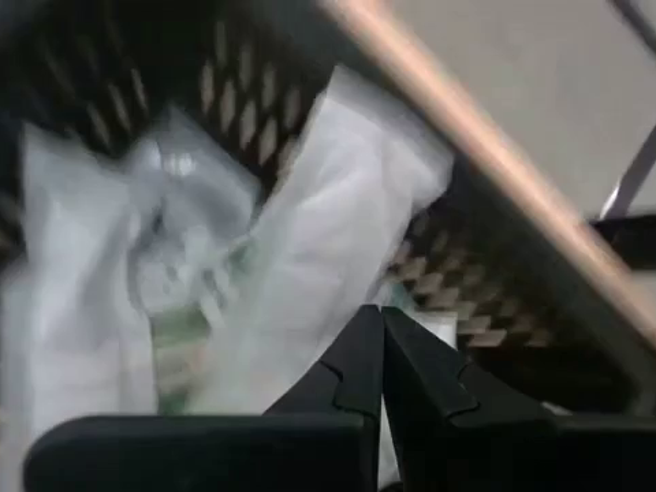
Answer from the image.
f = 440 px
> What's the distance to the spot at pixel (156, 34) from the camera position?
0.102 meters.
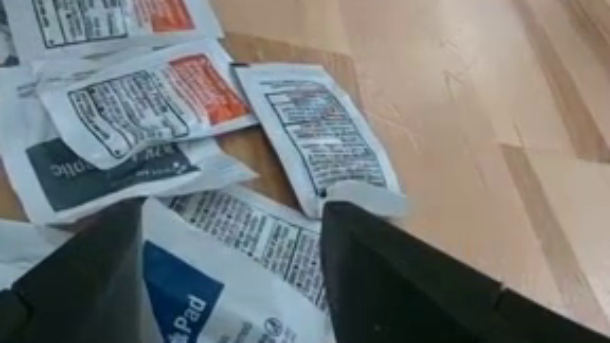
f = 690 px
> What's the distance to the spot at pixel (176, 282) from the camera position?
0.135 meters.
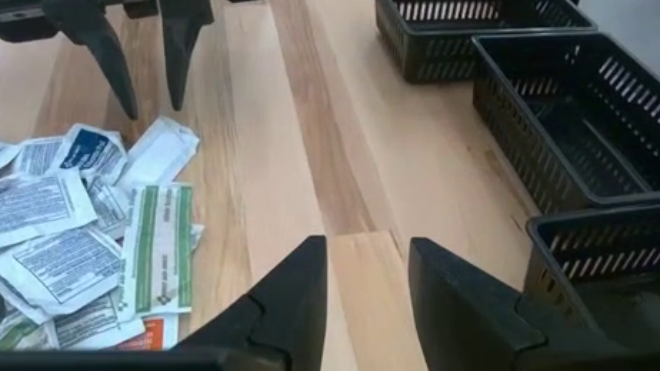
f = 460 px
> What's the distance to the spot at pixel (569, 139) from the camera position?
0.339 meters.
